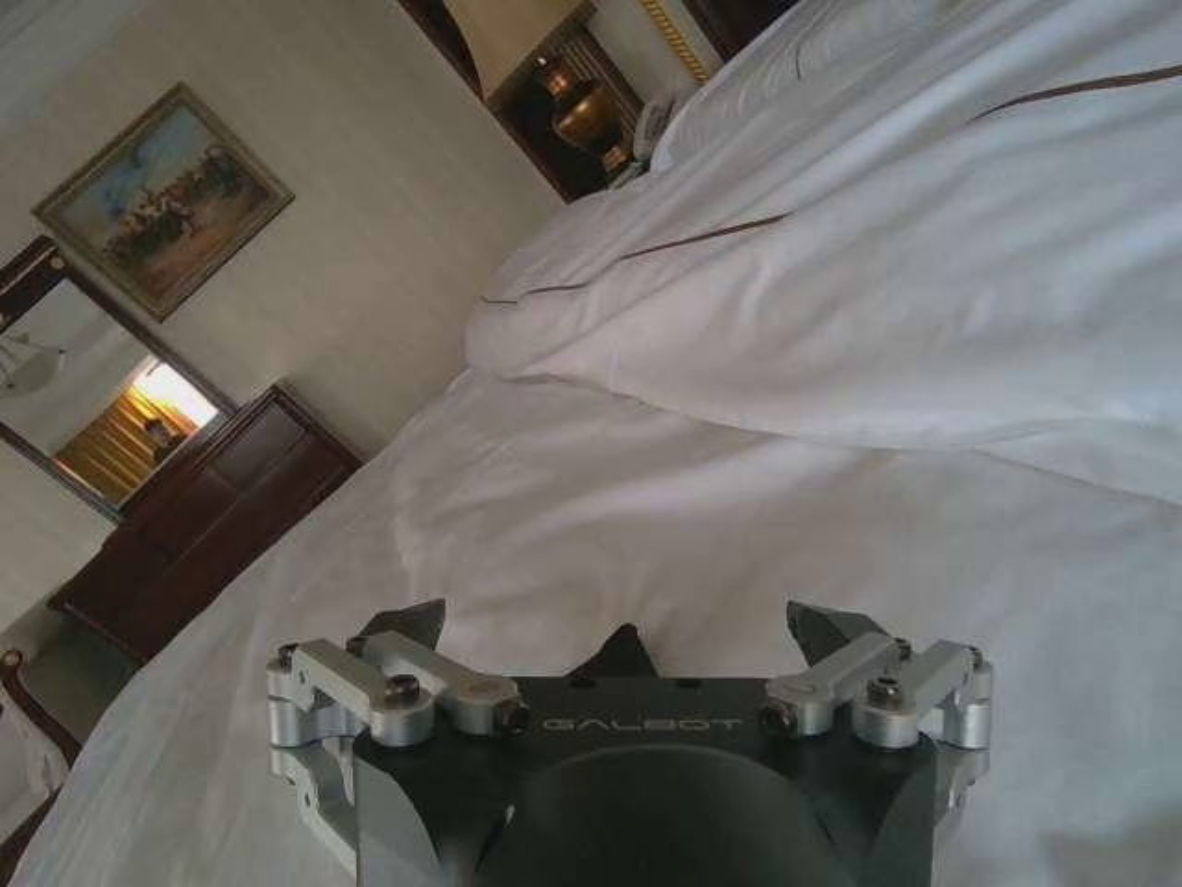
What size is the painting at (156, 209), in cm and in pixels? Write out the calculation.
Real span: about 80.4 cm
Edge pixels: (96, 266), (236, 137)
Span in the image = sqrt((236 - 96)^2 + (266 - 137)^2) = 190 px
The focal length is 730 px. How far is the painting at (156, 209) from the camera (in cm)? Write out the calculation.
Distance = focal length * real span / span in the image = 730 * 80.4 / 190 = 308.9 cm
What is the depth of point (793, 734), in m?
0.12
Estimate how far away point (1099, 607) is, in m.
0.24
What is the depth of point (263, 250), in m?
3.22
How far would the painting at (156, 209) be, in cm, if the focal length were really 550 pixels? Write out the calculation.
Distance = focal length * real span / span in the image = 550 * 80.4 / 190 = 232.7 cm
